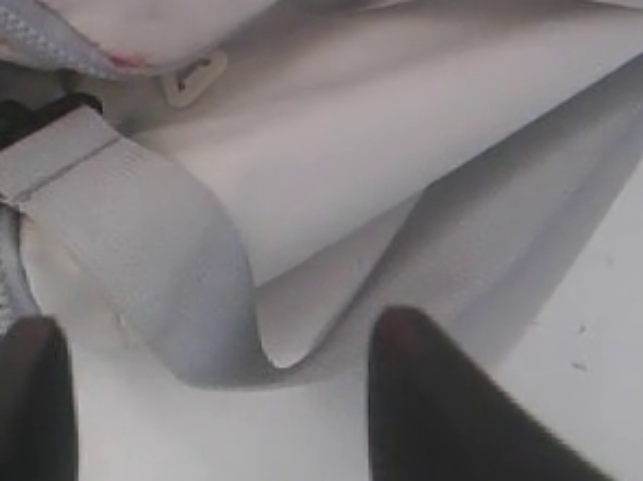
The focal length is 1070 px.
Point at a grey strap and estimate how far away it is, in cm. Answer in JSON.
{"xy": [151, 236], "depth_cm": 26.0}
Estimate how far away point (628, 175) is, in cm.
29.0
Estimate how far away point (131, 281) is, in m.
0.254
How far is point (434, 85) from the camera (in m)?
0.283
